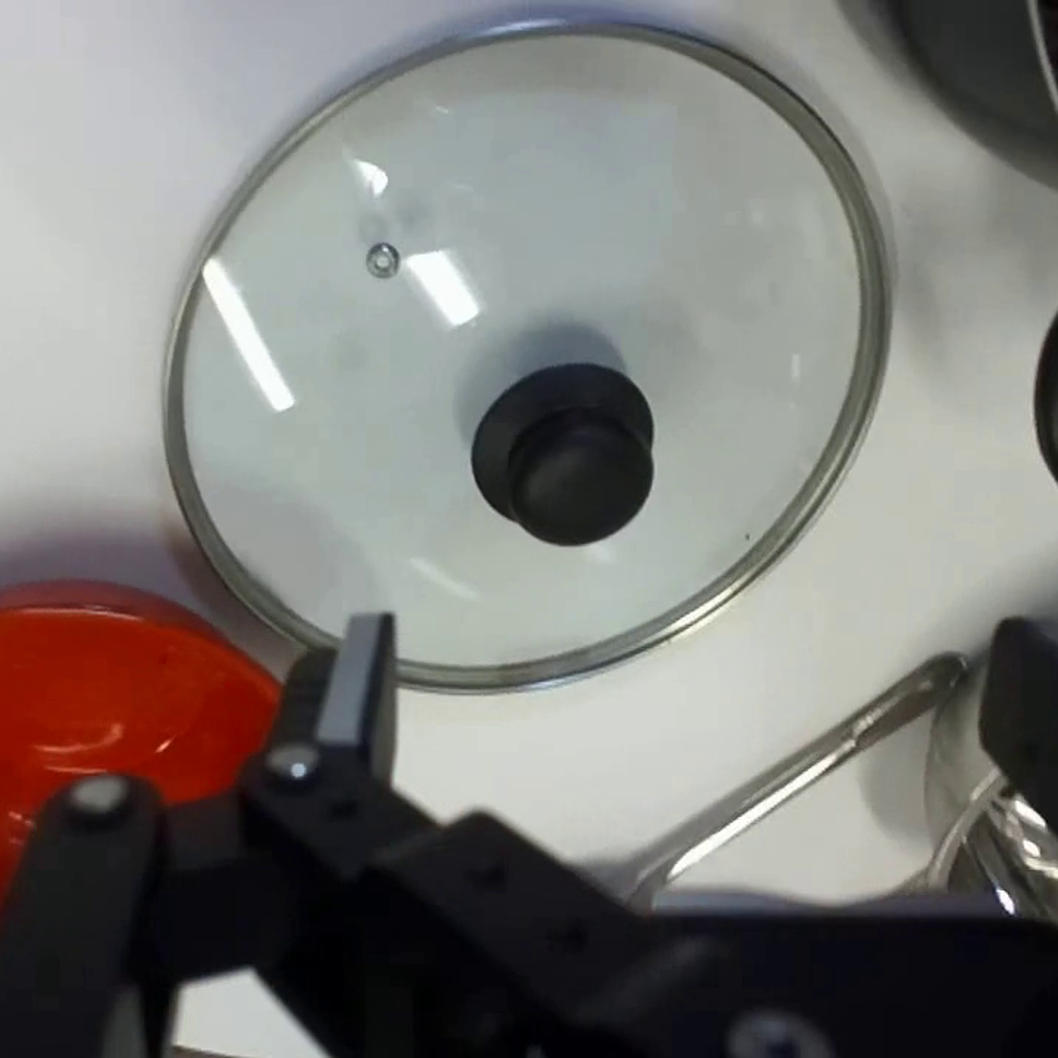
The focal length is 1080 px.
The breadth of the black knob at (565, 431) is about 5.4 cm.
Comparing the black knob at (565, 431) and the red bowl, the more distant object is the red bowl.
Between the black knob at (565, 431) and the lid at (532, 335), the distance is 5.1 cm.
